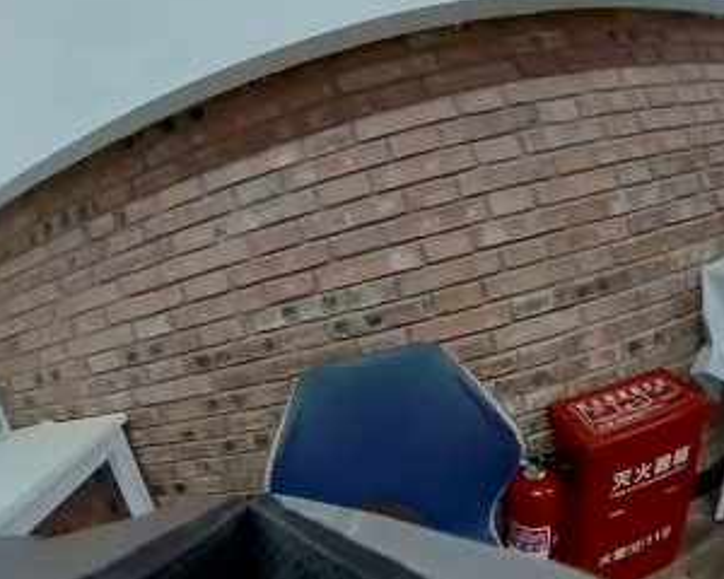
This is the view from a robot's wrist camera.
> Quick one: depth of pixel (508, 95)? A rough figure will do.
approximately 812 millimetres
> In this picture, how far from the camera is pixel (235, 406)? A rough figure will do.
approximately 828 millimetres
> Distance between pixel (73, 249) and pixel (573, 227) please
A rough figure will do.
approximately 1243 millimetres
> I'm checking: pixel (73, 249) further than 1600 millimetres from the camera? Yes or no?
no
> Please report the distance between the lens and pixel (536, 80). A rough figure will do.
approximately 813 millimetres
